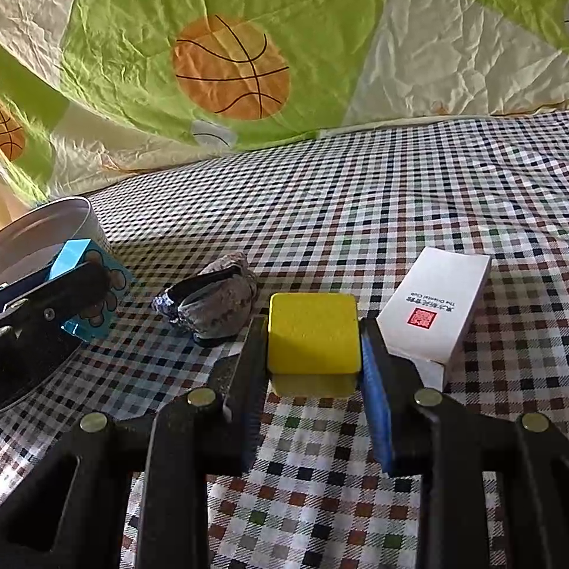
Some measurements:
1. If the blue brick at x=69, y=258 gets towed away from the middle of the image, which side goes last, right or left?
Right.
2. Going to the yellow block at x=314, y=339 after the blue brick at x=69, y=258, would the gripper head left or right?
Right.
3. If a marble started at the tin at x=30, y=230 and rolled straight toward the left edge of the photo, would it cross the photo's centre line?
No.
